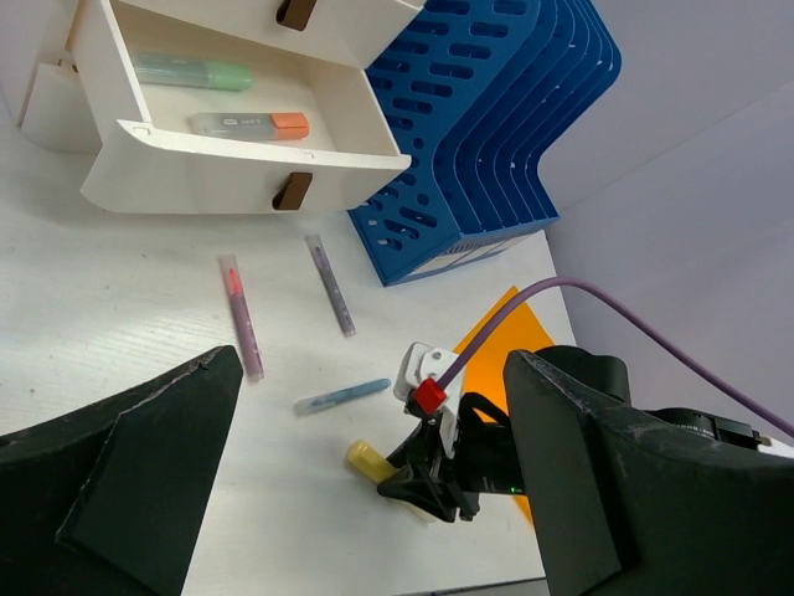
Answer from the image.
1. Which do the jaws come closer to, the purple pen at (331, 287) or the yellow highlighter?
yellow highlighter
2. From fingertips to the pink pen at (242, 332), what's the distance in inches? Just the number.
12.1
